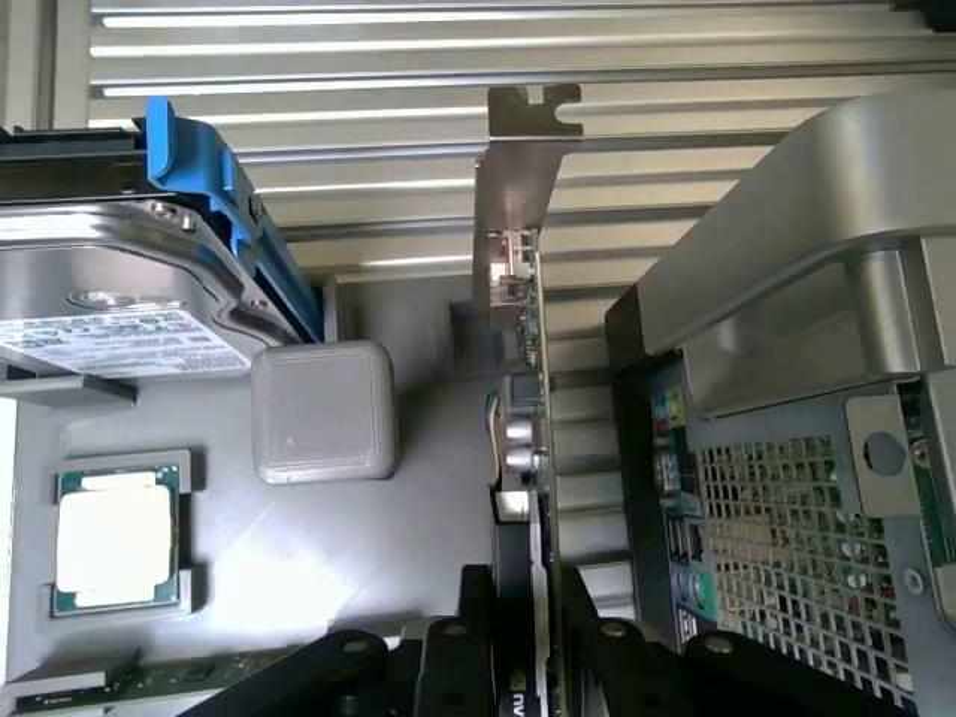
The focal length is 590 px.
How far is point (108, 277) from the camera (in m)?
0.138
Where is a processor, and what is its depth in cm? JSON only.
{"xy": [117, 538], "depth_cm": 23.1}
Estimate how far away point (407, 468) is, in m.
0.258
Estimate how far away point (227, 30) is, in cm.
30.1
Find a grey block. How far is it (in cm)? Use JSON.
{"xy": [321, 411], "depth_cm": 12.2}
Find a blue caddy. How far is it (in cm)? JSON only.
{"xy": [188, 156], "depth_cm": 11.6}
